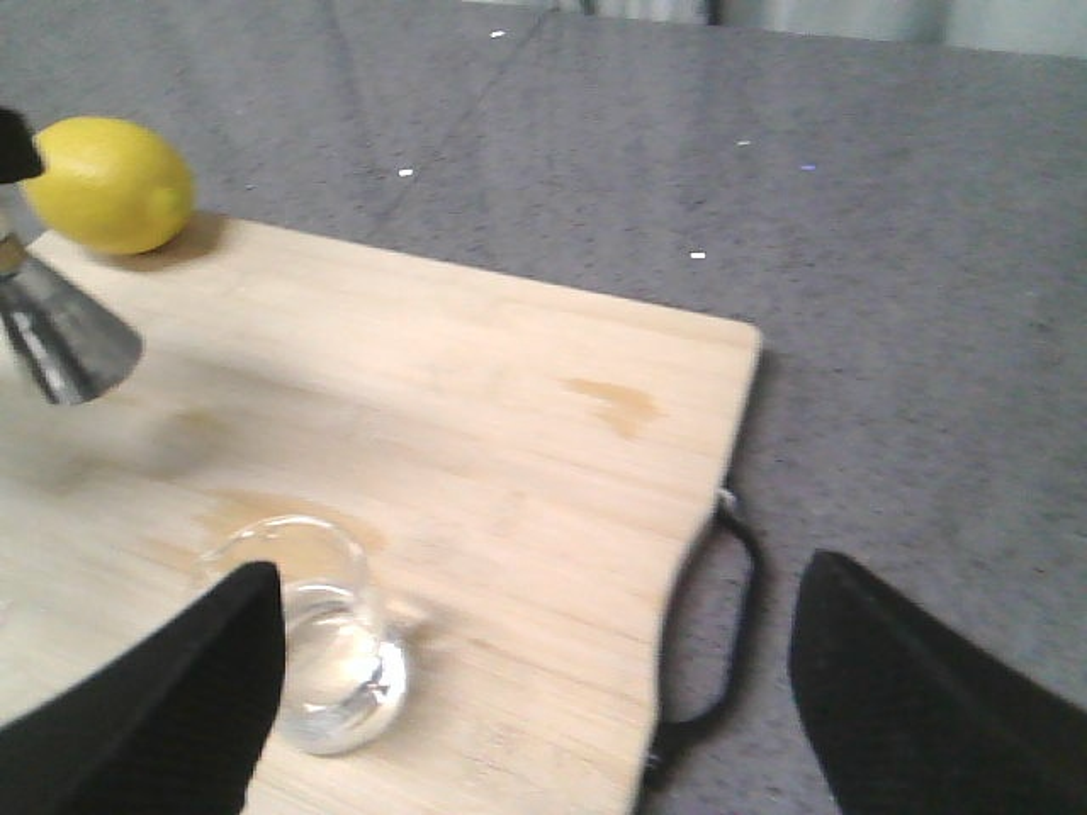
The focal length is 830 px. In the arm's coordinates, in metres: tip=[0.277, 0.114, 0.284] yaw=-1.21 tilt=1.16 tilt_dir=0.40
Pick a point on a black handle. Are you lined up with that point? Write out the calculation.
Black handle: at (714, 647)
Spot straight below the gripper: below the picture
Offset right in the picture ≈ 0.039 m
Offset up in the picture ≈ 0.077 m
Picture right, in the arm's axes = (cos(yaw), sin(yaw)) = (cos(-1.21), sin(-1.21)) = (0.353, -0.936)
Picture up, in the arm's axes = (-sin(yaw), cos(yaw)) = (0.936, 0.353)
Move = offset right × picture right + offset up × picture up = 0.039 × (0.353, -0.936) + 0.077 × (0.936, 0.353) = (0.086, -0.009) m
Goal = tip + move = (0.277, 0.114) + (0.086, -0.009) = (0.363, 0.105) m
Distance to move = √(0.086² + (-0.009)²) = 0.086 m
Lined up (within 0.02 m)? 0.086 ≥ 0.02, so no
